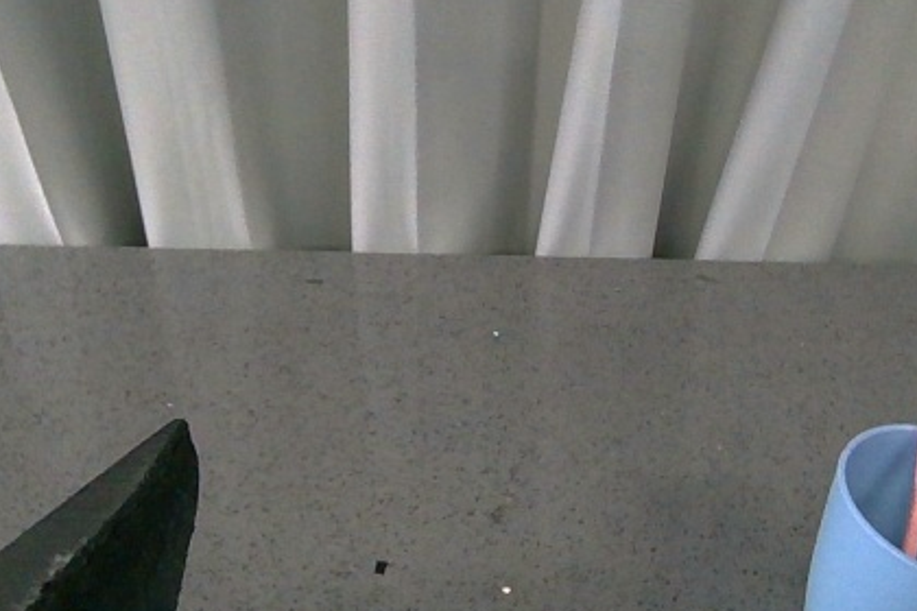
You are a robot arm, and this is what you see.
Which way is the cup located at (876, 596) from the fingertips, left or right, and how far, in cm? Looks like 13.3 centimetres right.
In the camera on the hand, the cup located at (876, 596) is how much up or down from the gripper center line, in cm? Roughly 18.0 centimetres down.
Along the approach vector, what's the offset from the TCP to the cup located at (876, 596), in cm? 12.7 centimetres ahead.
